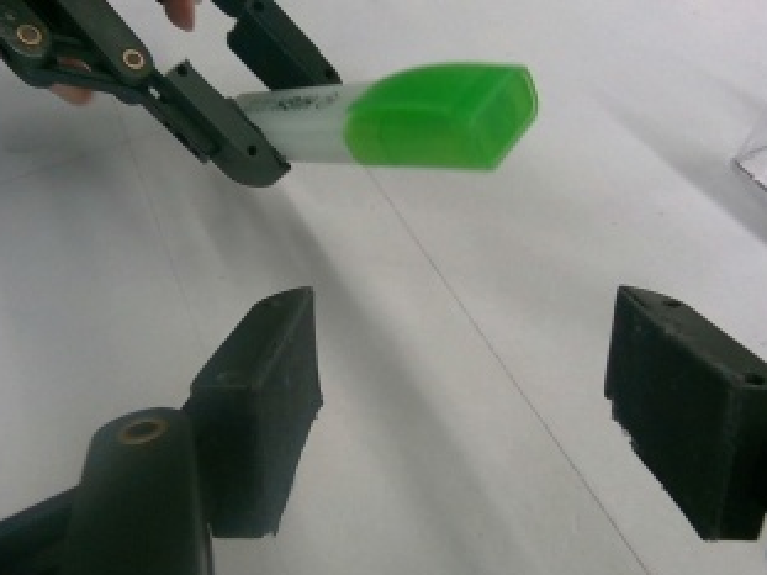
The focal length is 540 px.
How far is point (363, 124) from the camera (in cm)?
13.1
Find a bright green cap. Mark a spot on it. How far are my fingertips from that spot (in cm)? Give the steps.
Where the fingertips would meet: pixel (458, 326), depth ≈ 11.2 cm
Bright green cap: pixel (445, 117), depth ≈ 11.5 cm
Forward = object depth - fingertip depth = 11.5 - 11.2 = 0.3 cm
Right of the fingertips ≈ -0.3 cm
Down from the fingertips ≈ -4.5 cm
Distance = √(forward² + right² + down²) = √(0.3² + (-0.3)² + (-4.5)²) = 4.5 cm
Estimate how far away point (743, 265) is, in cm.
21.1
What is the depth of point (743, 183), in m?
0.234
